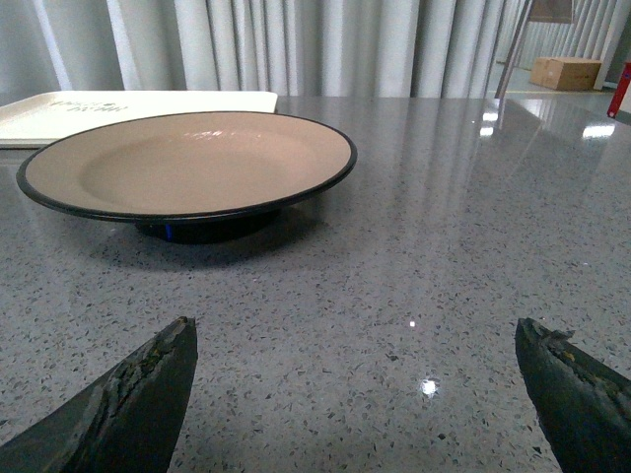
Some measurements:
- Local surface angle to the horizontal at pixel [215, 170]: 10°
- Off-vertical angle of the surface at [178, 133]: 44°
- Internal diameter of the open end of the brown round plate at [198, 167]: 204 millimetres
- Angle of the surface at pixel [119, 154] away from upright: 52°
